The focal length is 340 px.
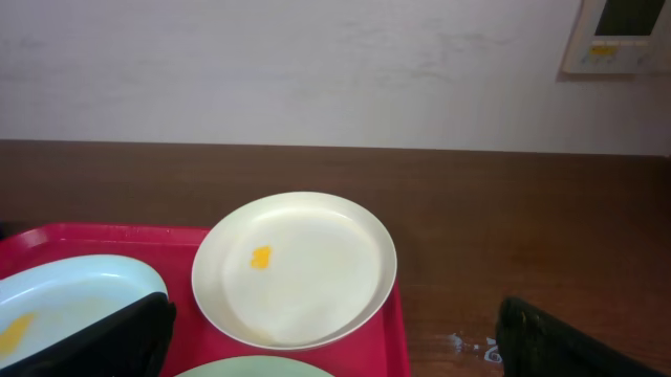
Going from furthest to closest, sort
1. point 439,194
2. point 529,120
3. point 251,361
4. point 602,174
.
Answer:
1. point 529,120
2. point 602,174
3. point 439,194
4. point 251,361

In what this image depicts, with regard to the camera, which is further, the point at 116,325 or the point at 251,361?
the point at 251,361

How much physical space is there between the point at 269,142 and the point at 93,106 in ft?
1.079

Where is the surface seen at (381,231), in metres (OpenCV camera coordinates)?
(0.051, 0.047, 0.356)

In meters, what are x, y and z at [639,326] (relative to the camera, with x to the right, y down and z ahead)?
(0.271, 0.123, 0.298)

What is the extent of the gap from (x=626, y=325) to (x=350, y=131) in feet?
1.511

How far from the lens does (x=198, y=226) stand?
1.365ft

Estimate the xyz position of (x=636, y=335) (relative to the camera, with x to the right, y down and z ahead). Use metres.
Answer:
(0.262, 0.128, 0.290)

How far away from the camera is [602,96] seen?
1.921 ft

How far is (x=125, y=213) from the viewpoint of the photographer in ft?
1.444

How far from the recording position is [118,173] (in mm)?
537

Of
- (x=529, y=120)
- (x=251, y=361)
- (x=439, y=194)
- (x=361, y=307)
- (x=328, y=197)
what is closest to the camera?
(x=251, y=361)

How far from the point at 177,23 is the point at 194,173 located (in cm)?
24.9

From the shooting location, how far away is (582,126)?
2.009 feet

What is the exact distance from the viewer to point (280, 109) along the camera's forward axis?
61.4cm

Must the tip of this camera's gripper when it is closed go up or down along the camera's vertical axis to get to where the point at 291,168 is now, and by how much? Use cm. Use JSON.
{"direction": "up", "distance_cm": 6.6}

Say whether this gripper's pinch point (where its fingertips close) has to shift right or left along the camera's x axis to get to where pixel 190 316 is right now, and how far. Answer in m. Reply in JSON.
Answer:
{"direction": "left", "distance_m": 0.123}

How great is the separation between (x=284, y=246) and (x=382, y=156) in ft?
0.977

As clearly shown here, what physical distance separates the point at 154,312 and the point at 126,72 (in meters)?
0.639

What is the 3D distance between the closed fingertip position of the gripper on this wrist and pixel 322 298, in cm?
22.5

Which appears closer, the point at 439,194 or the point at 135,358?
the point at 135,358

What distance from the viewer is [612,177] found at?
0.544 m

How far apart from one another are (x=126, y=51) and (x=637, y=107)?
2.933 feet

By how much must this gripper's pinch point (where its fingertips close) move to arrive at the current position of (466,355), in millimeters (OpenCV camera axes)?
(108, 101, 178)

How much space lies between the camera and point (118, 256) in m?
0.332

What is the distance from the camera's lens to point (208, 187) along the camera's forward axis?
49.8 cm

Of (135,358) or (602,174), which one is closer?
(135,358)
